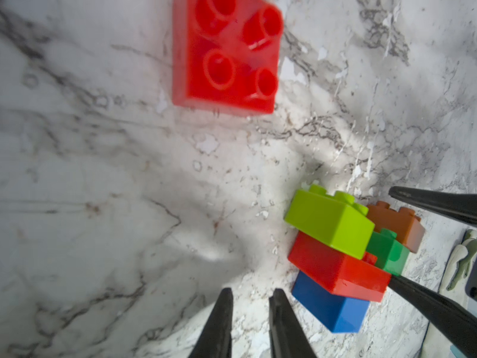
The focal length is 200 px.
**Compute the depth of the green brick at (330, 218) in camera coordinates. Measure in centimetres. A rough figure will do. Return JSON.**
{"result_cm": 9}

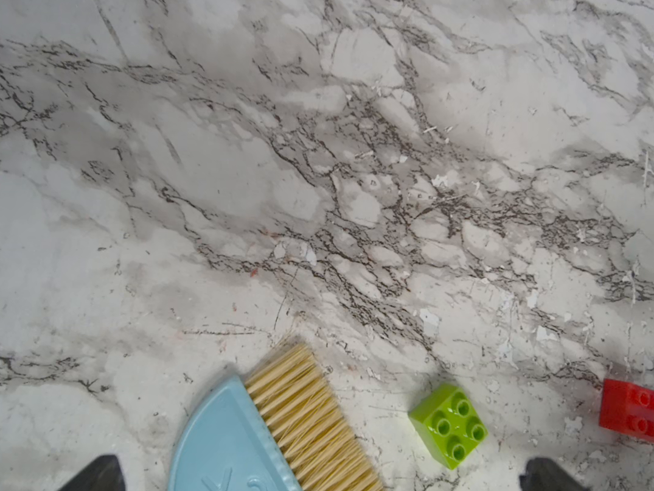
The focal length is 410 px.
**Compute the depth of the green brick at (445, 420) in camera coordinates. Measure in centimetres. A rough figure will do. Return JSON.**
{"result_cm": 23}

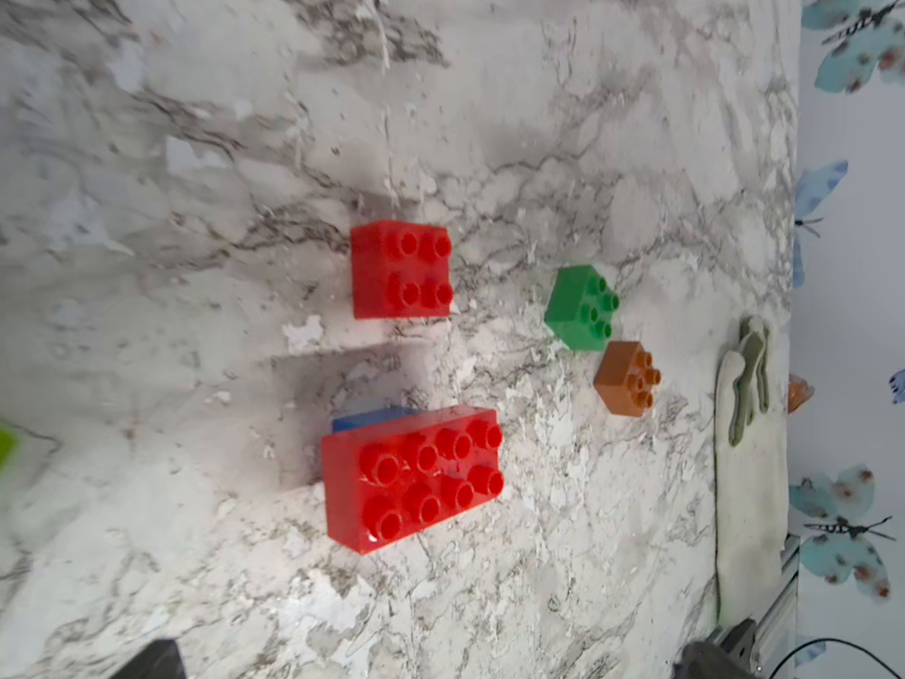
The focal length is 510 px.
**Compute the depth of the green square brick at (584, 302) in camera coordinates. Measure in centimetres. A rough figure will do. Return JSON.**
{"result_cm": 26}

